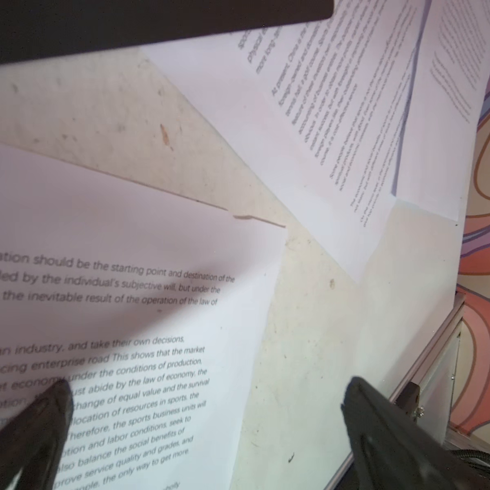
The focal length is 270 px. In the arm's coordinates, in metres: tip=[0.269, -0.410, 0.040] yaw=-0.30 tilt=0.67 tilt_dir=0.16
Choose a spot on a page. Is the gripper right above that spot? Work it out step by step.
Page: pixel (5, 271)
Spot straight below the gripper: (160, 355)
Gap right in the picture ≈ -0.050 m
Gap up in the picture ≈ 0.044 m
Picture right, in the arm's axes = (cos(yaw), sin(yaw)) = (cos(-0.30), sin(-0.30)) = (0.955, -0.296)
Picture up, in the arm's axes = (-sin(yaw), cos(yaw)) = (0.296, 0.955)
Move = gap right × picture right + gap up × picture up = -0.050 × (0.955, -0.296) + 0.044 × (0.296, 0.955) = (-0.035, 0.057) m
New position = tip + move = (0.269, -0.410) + (-0.035, 0.057) = (0.234, -0.353) m
Distance to move = √((-0.035)² + 0.057²) = 0.067 m
Lined up (within 0.02 m)? 0.067 ≥ 0.02, so no
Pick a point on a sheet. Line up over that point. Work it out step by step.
Sheet: pixel (462, 29)
Spot straight below the gripper: (160, 355)
Gap right in the picture ≈ 0.312 m
Gap up in the picture ≈ 0.200 m
Picture right, in the arm's axes = (cos(yaw), sin(yaw)) = (cos(-0.30), sin(-0.30)) = (0.955, -0.296)
Picture up, in the arm's axes = (-sin(yaw), cos(yaw)) = (0.296, 0.955)
Move = gap right × picture right + gap up × picture up = 0.312 × (0.955, -0.296) + 0.200 × (0.296, 0.955) = (0.357, 0.099) m
New position = tip + move = (0.269, -0.410) + (0.357, 0.099) = (0.626, -0.311) m
Distance to move = √(0.357² + 0.099²) = 0.370 m
Lined up already (within 0.02 m)? 0.370 ≥ 0.02, so no
